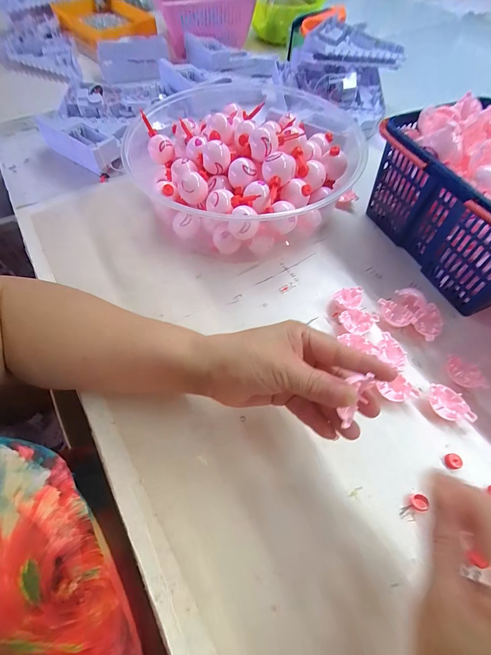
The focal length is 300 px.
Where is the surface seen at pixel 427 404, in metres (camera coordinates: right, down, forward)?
(0.170, 0.072, 0.280)

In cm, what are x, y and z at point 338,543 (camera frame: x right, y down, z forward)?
(7.0, 16.2, 22.5)

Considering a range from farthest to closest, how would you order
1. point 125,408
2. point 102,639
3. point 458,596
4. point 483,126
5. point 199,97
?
point 199,97 → point 483,126 → point 125,408 → point 102,639 → point 458,596

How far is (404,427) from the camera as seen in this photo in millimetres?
272

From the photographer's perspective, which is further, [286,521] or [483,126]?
[483,126]

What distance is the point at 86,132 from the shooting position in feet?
1.450

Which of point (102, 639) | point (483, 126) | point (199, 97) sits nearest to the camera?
point (102, 639)

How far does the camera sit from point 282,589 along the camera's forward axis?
0.699 feet

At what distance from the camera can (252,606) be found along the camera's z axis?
0.209 metres

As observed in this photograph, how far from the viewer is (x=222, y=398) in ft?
0.742

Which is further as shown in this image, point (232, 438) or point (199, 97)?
point (199, 97)

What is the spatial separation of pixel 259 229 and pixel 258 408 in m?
0.192

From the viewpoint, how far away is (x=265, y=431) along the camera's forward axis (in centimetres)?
26.9

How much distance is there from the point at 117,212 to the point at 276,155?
224 millimetres

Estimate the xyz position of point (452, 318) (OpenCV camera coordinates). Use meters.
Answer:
(0.229, -0.010, 0.332)

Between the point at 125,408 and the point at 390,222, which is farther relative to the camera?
the point at 390,222

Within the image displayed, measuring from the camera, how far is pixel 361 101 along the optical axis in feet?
1.725

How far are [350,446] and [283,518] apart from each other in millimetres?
82

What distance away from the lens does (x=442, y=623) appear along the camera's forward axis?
0.141 meters

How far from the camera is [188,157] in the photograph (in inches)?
14.65

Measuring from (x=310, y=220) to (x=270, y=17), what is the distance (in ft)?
2.141

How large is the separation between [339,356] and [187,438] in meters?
0.150

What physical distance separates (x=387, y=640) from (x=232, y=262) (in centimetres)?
34.9
